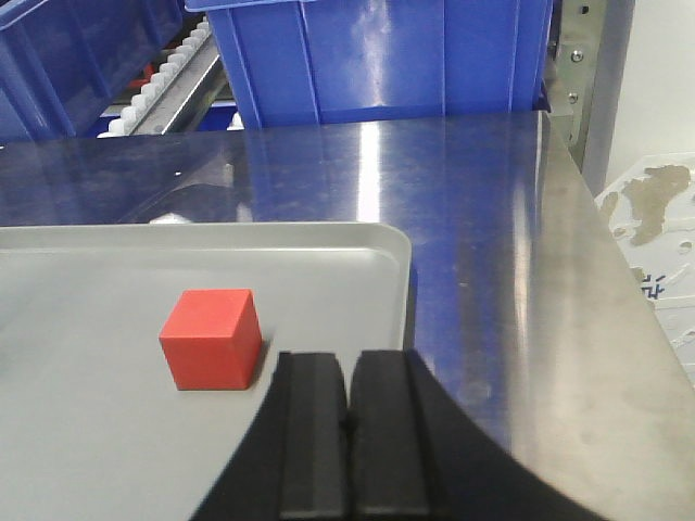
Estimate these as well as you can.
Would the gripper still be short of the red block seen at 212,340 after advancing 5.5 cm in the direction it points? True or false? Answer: true
